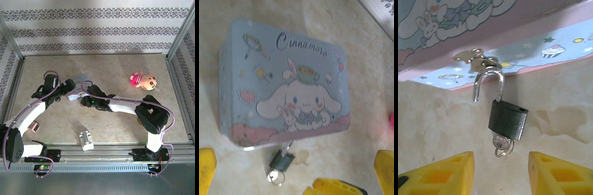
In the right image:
Tell me the sideways offset of the pale blue tin @ (492, 24) relative to the end effector.
-> Left: 0.2 in
What left-right shift would put the TCP in line with the padlock @ (507, 119)?
-> Right: 0.2 in
Compute the distance along the gripper's forward axis from the finger tips to the key @ (501, 143).
[1] 2.1 in
[2] 1.1 in
-> 1
